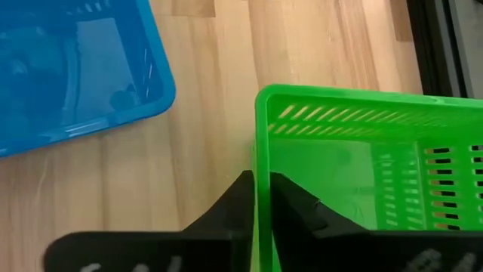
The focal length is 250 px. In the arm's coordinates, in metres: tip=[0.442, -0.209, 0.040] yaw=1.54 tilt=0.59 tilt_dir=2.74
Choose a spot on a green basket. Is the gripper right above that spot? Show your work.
Green basket: at (379, 150)
Going straight down, the gripper lands at: (241, 180)
Gap right in the picture ≈ 0.100 m
Gap up in the picture ≈ 0.022 m
Picture right, in the arm's axes = (cos(yaw), sin(yaw)) = (cos(1.54), sin(1.54)) = (0.031, 1.000)
Picture up, in the arm's axes = (-sin(yaw), cos(yaw)) = (-1.000, 0.031)
Move = gap right · picture right + gap up · picture up = 0.100 · (0.031, 1.000) + 0.022 · (-1.000, 0.031) = (-0.019, 0.101) m
Goal = tip + move = (0.442, -0.209) + (-0.019, 0.101) = (0.423, -0.108) m
Length of the move = √((-0.019)² + 0.101²) = 0.103 m
Lined up (within 0.02 m)? 0.103 ≥ 0.02, so no
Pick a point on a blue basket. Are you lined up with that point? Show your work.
Blue basket: at (86, 78)
Going straight down, the gripper lands at: (241, 180)
Gap right in the picture ≈ -0.089 m
Gap up in the picture ≈ 0.055 m
Picture right, in the arm's axes = (cos(yaw), sin(yaw)) = (cos(1.54), sin(1.54)) = (0.031, 1.000)
Picture up, in the arm's axes = (-sin(yaw), cos(yaw)) = (-1.000, 0.031)
Move = gap right · picture right + gap up · picture up = -0.089 · (0.031, 1.000) + 0.055 · (-1.000, 0.031) = (-0.058, -0.087) m
Goal = tip + move = (0.442, -0.209) + (-0.058, -0.087) = (0.384, -0.296) m
Length of the move = √((-0.058)² + (-0.087)²) = 0.105 m
Lined up (within 0.02 m)? 0.105 ≥ 0.02, so no
